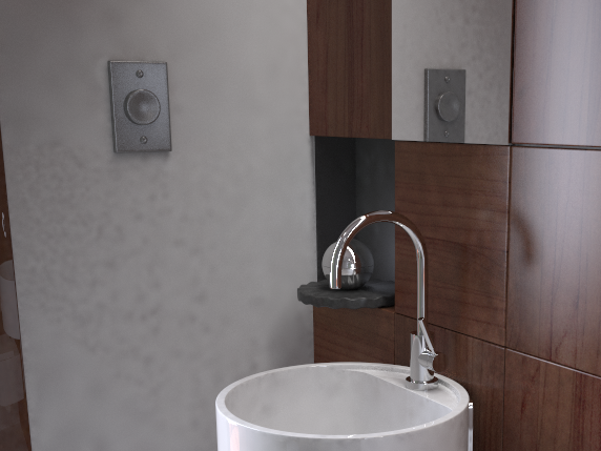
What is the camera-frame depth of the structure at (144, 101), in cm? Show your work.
Edges: (138, 61), (144, 151)
True span across the line of sight ≈ 16.7 cm
Apparent span = √((144 − 138)² + (151 − 61)²) = 90 px
Focal length ≈ 930 px
Depth = focal length × true span ÷ apparent span = 930 × 16.7 ÷ 90 = 172.6 cm
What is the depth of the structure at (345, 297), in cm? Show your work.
Edges: (297, 293), (394, 295)
True span across the line of sight ≈ 19.7 cm
Apparent span = √((394 − 297)² + (295 − 293)²) = 97 px
Depth = focal length × true span ÷ apparent span = 930 × 19.7 ÷ 97 = 188.9 cm
